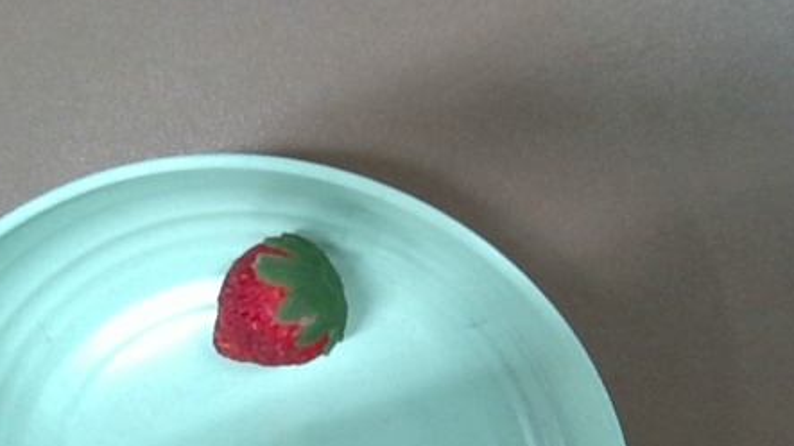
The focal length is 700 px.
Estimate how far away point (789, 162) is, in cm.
18.3
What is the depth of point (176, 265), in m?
0.180
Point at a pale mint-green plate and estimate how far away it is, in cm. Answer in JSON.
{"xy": [52, 400], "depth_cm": 18.9}
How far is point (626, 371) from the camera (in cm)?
19.4
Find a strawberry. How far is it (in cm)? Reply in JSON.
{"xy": [280, 298], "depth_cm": 15.5}
